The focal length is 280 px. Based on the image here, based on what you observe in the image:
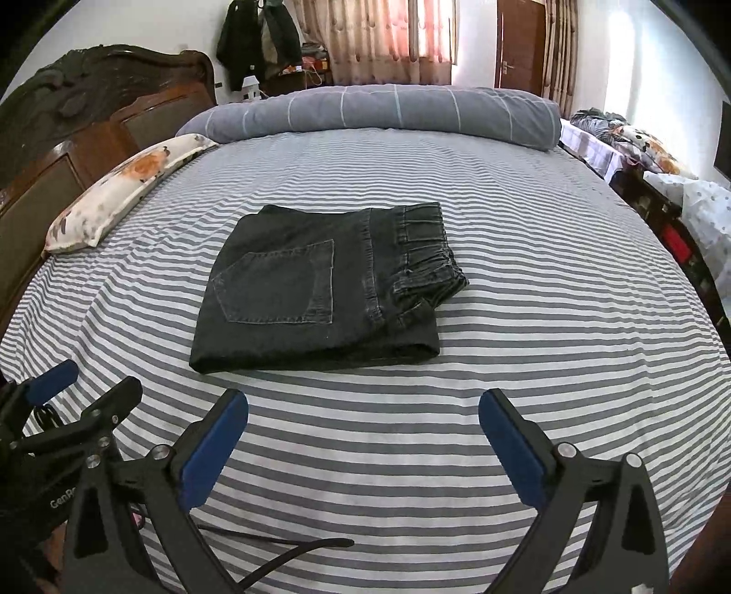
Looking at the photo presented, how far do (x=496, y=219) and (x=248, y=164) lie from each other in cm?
59.1

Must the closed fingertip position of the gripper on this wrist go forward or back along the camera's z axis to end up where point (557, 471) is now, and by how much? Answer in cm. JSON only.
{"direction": "back", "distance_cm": 7.3}

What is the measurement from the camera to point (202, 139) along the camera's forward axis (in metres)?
0.757

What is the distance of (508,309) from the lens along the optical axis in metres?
0.279

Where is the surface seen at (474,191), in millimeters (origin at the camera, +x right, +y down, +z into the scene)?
(207, -220, 459)

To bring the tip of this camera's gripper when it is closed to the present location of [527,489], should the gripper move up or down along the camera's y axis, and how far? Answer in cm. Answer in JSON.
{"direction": "down", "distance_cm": 1.8}

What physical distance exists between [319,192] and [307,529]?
1.559 feet

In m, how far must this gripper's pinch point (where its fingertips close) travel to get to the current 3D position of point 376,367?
0.120

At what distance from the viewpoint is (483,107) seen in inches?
27.38

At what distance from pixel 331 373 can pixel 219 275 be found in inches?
6.63

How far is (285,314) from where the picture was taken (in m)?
0.259

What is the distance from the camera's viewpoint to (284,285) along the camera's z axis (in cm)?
28.4

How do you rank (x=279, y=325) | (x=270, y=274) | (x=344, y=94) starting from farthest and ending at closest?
(x=344, y=94), (x=270, y=274), (x=279, y=325)

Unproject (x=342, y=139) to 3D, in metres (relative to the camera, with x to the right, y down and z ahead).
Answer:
(-0.057, -0.489, 0.700)

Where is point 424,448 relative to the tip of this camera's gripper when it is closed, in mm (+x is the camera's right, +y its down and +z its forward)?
(47, 71, 69)

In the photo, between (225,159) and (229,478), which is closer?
(229,478)

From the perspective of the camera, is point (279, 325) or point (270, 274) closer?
point (279, 325)

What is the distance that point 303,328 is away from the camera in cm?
24.8

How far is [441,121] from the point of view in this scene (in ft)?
2.462

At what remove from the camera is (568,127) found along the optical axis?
59.94 inches

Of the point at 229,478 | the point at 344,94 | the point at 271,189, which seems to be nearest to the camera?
the point at 229,478

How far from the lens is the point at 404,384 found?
23.6 cm

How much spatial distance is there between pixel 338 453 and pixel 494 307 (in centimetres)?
21.4

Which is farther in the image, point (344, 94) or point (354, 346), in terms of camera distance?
point (344, 94)

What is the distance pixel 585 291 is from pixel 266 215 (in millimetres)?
450

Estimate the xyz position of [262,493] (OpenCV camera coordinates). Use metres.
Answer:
(-0.078, 0.143, 0.175)

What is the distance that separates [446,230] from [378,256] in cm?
14.0
